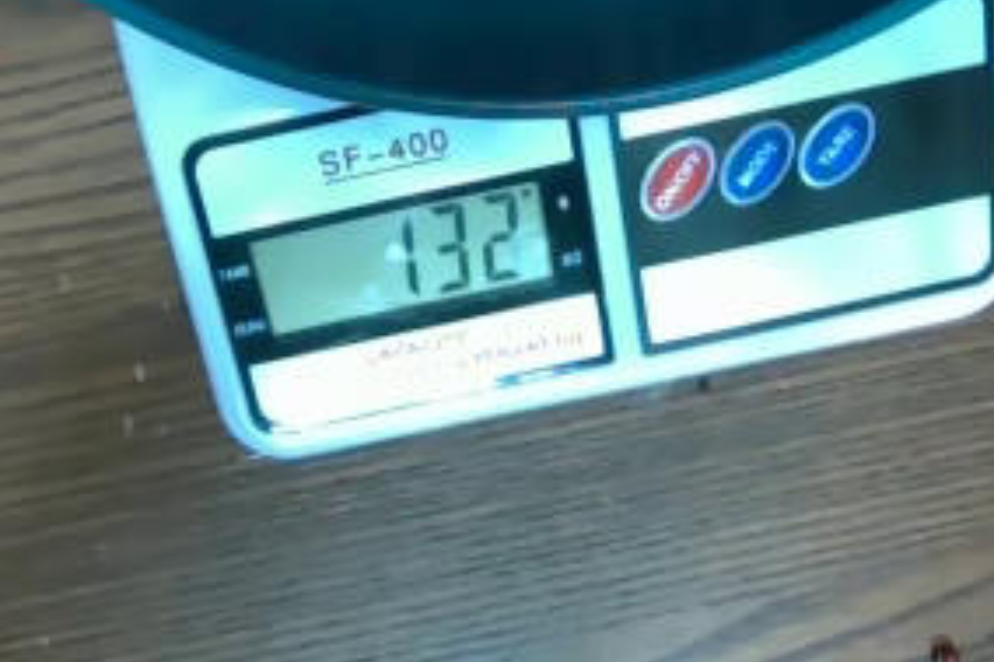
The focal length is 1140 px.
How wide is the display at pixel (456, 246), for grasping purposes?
17 millimeters.
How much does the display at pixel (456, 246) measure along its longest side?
52 millimeters.
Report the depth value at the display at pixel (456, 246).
205 millimeters.
